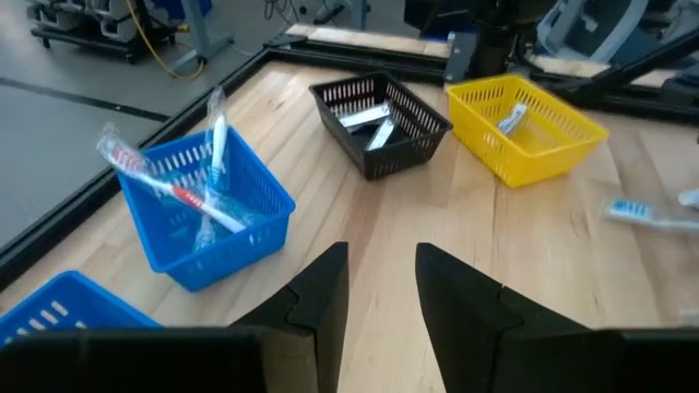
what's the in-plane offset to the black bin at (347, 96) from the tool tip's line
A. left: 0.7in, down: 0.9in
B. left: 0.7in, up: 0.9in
B
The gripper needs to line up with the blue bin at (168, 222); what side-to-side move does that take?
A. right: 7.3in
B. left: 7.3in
B
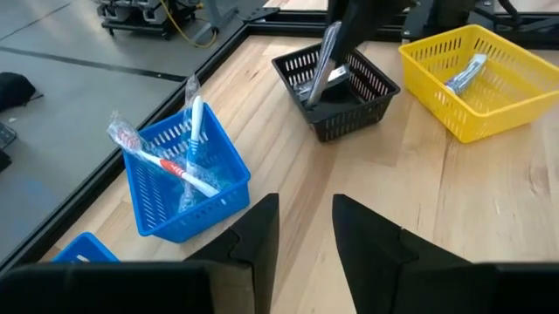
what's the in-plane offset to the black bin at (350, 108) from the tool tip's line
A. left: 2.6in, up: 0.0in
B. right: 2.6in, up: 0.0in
B
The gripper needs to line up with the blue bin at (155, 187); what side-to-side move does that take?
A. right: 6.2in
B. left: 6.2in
B
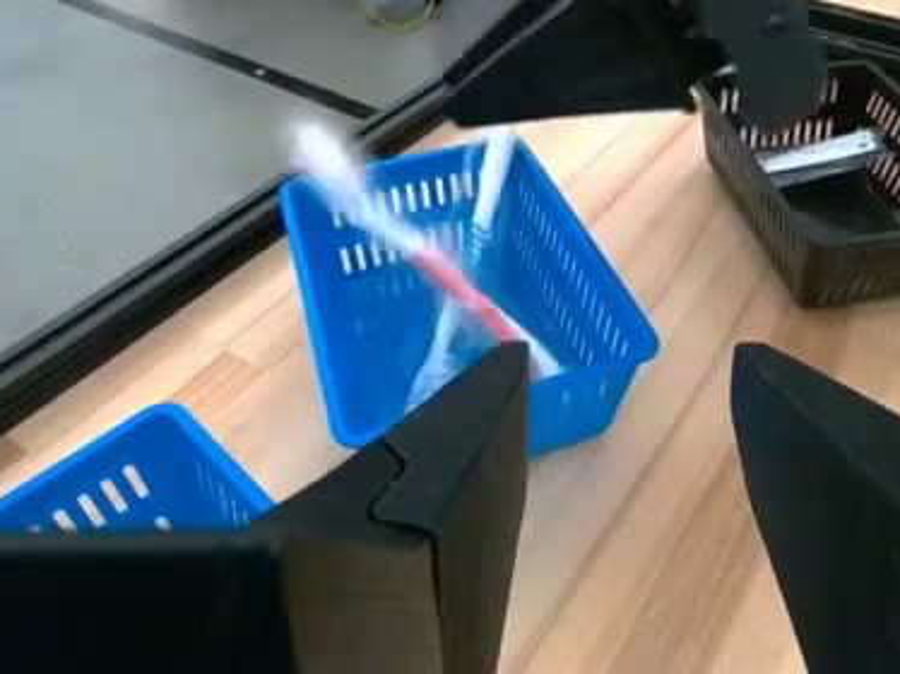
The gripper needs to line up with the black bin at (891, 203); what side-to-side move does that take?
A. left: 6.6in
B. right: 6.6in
B
